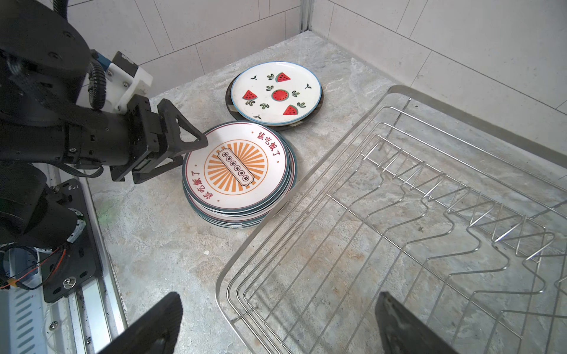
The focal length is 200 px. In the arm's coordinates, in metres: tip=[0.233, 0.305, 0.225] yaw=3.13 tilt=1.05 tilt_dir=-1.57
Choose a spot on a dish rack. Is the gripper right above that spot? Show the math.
Dish rack: at (424, 219)
Where the gripper would land: (274, 321)
Error right in the picture ≈ 0.252 m
Error up in the picture ≈ 0.134 m
Picture right, in the arm's axes = (cos(yaw), sin(yaw)) = (cos(3.13), sin(3.13)) = (-1.000, 0.012)
Picture up, in the arm's axes = (-sin(yaw), cos(yaw)) = (-0.012, -1.000)
Move = error right × picture right + error up × picture up = 0.252 × (-1.000, 0.012) + 0.134 × (-0.012, -1.000) = (-0.254, -0.131) m
Goal = tip + move = (0.233, 0.305) + (-0.254, -0.131) = (-0.021, 0.174) m
Length of the move = √((-0.254)² + (-0.131)²) = 0.286 m
Lined up (within 0.02 m)? 0.286 ≥ 0.02, so no
